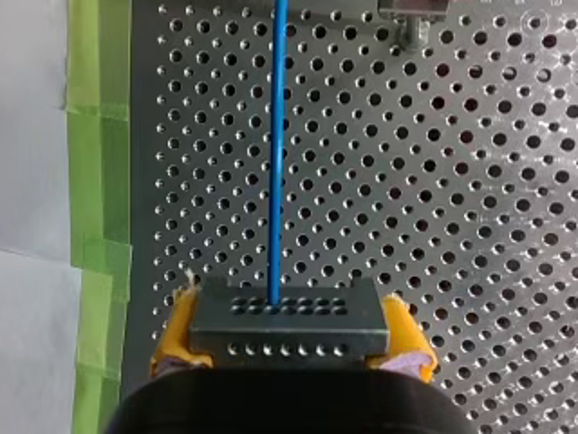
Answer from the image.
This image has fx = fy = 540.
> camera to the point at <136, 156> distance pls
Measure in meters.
~0.403 meters
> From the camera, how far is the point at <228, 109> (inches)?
~15.0 inches
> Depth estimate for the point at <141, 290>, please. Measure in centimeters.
~42.1 centimeters
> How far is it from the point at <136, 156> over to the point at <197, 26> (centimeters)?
~10.3 centimeters
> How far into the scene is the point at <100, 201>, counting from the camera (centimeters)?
~41.5 centimeters
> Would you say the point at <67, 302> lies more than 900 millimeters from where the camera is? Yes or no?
no
